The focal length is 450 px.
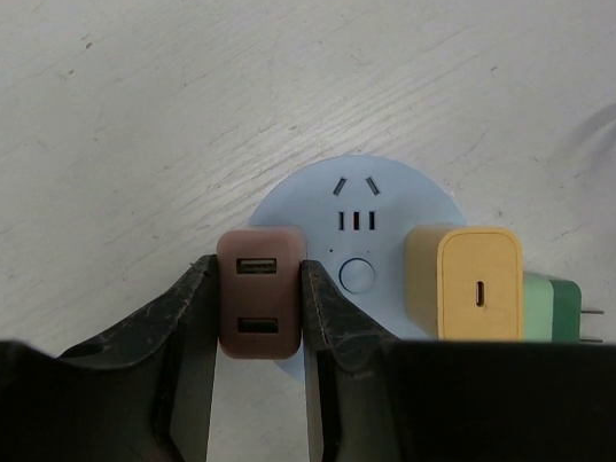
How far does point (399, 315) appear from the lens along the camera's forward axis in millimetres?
205

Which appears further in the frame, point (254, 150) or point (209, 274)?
point (254, 150)

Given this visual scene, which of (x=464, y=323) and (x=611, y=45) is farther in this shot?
(x=611, y=45)

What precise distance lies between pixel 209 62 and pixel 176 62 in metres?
0.016

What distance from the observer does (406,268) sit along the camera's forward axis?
0.199m

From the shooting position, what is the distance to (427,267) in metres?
0.158

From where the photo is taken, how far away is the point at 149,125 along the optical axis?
204 millimetres

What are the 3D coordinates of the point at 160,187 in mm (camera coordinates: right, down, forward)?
(-69, -20, 206)

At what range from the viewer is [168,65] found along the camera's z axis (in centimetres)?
20.3

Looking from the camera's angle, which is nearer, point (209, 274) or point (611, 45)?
point (209, 274)

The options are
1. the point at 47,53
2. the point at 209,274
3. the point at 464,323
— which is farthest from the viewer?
the point at 47,53

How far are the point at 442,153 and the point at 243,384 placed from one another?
6.10 inches

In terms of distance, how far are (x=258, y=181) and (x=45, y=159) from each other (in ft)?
0.331

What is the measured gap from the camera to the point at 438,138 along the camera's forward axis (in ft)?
0.696

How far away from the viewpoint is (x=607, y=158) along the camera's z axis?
0.712ft

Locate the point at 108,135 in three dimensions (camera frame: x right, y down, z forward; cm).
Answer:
(-9.3, -4.4, 20.3)

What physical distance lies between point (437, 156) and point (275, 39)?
93 millimetres

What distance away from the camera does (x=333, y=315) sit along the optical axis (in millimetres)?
94

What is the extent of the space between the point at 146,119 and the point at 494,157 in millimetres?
164

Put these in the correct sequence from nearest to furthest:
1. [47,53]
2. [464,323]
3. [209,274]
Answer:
[209,274] < [464,323] < [47,53]

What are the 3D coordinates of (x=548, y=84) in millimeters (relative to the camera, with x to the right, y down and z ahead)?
(112, -69, 214)

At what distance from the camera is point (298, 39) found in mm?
206

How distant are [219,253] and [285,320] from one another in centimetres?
4.7
